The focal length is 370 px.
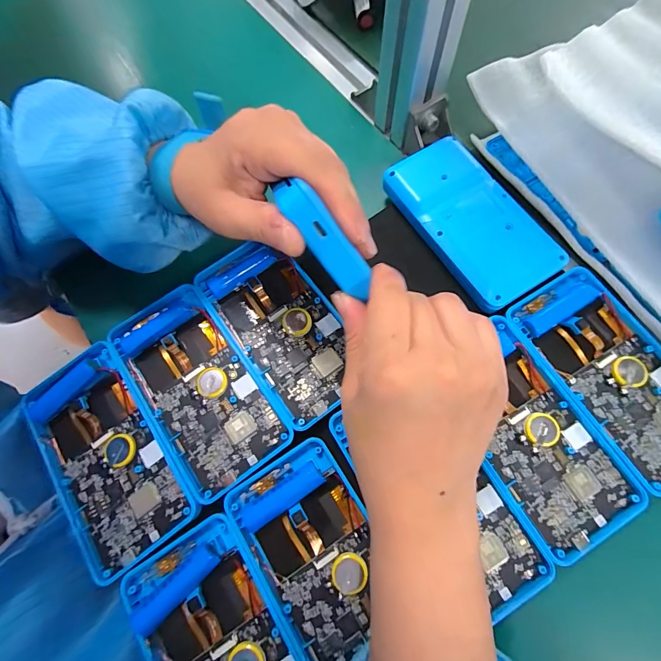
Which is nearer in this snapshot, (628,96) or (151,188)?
(151,188)

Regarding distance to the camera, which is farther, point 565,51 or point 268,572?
point 565,51

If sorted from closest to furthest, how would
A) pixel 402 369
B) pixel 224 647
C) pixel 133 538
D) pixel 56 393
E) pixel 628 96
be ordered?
pixel 402 369 < pixel 224 647 < pixel 133 538 < pixel 56 393 < pixel 628 96

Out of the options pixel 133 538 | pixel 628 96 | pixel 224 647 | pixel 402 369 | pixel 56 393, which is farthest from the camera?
pixel 628 96

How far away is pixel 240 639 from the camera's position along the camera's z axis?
204mm

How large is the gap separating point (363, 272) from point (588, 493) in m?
0.189

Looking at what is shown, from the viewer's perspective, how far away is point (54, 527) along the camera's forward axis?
0.230 metres

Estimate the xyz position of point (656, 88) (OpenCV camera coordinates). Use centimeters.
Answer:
(24.2, -18.0, 27.6)

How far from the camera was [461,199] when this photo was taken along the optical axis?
27.8 centimetres

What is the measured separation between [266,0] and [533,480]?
1.778 feet

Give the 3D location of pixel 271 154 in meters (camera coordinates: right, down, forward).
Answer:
(-0.027, -0.079, 0.168)

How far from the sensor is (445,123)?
0.315 metres

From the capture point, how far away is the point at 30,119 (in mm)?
228

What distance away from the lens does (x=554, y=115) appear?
30.2 cm

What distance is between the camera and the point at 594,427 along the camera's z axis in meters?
0.230

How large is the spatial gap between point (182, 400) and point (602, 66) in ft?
1.291

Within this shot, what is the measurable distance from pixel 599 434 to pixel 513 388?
54mm

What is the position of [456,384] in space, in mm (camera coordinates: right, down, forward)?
(49, 21, 145)

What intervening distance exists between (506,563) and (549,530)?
32 mm

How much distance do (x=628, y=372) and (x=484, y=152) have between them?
0.206 m

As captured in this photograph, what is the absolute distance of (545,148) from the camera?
293 mm

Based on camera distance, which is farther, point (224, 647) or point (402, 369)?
point (224, 647)

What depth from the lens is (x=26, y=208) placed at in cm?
23.5
